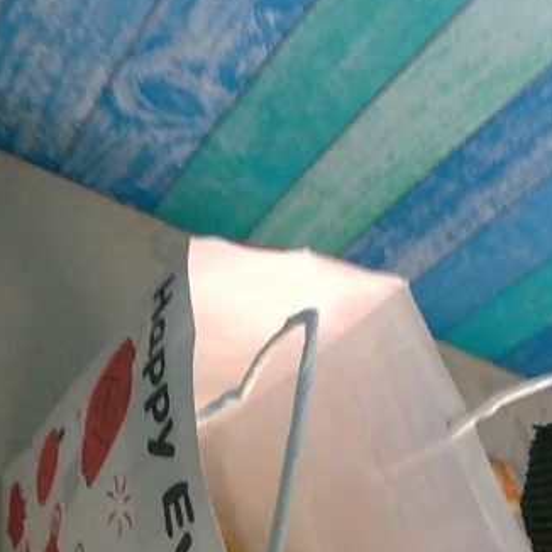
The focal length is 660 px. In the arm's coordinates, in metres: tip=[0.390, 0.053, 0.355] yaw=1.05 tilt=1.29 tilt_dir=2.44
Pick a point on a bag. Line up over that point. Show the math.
Bag: pixel (407, 546)
Spot straight below the gripper: below the picture
Offset right in the picture ~ 0.171 m
Offset up in the picture ~ 0.058 m
Picture right, in the arm's axes = (cos(yaw), sin(yaw)) = (cos(1.05), sin(1.05)) = (0.498, 0.867)
Picture up, in the arm's axes = (-sin(yaw), cos(yaw)) = (-0.867, 0.498)
Move = offset right * picture right + offset up * picture up = 0.171 * (0.498, 0.867) + 0.058 * (-0.867, 0.498) = (0.035, 0.177) m
Goal = tip + move = (0.390, 0.053) + (0.035, 0.177) = (0.425, 0.230) m
Length of the move = sqrt(0.035**2 + 0.177**2) = 0.180 m
Lined up to begin with (within 0.02 m)? 0.180 >= 0.02, so no
